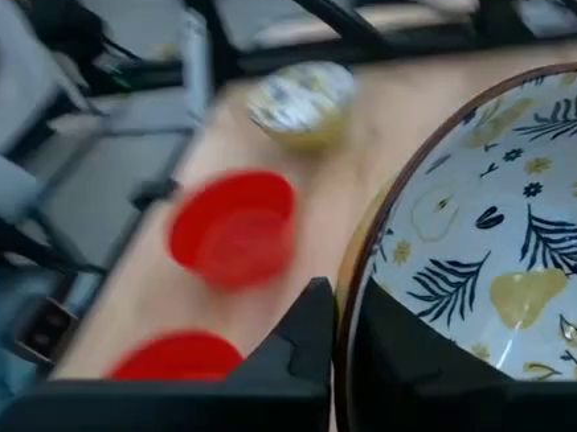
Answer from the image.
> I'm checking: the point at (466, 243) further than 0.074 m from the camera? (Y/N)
Y
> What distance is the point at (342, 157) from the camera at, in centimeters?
46.0 cm
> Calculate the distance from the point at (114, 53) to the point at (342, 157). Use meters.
0.523 m
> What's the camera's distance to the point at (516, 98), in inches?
4.5 in
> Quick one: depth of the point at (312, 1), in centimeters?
55.2 cm
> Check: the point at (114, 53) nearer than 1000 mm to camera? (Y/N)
Y
